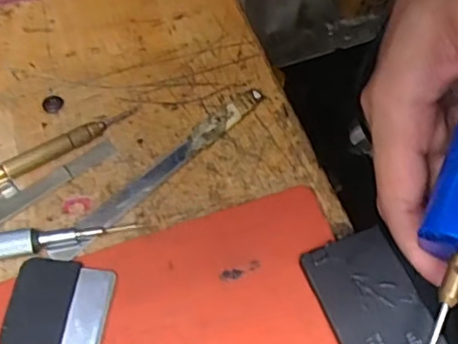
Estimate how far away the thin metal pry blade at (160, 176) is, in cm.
28.2
